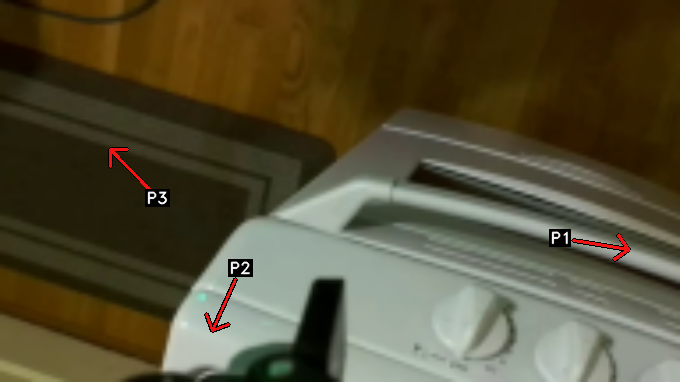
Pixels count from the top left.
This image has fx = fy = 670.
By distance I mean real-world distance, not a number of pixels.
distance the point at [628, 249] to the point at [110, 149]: 119.6 cm
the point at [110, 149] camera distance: 144.9 cm
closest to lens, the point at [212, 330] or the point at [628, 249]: The point at [212, 330]
